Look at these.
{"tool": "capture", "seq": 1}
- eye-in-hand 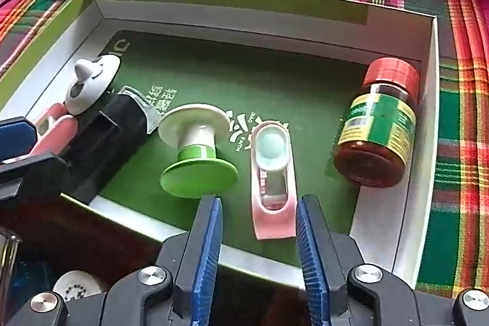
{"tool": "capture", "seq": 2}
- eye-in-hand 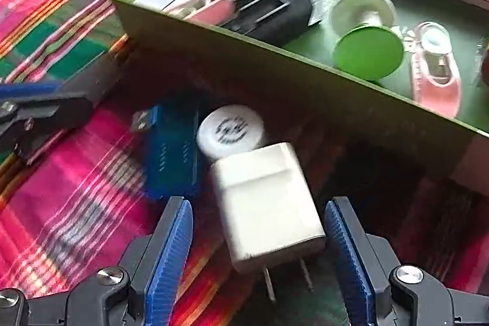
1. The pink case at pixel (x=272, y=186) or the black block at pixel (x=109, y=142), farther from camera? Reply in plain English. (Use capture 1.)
Measured from the camera, the farther of the pink case at pixel (x=272, y=186) and the black block at pixel (x=109, y=142) is the black block.
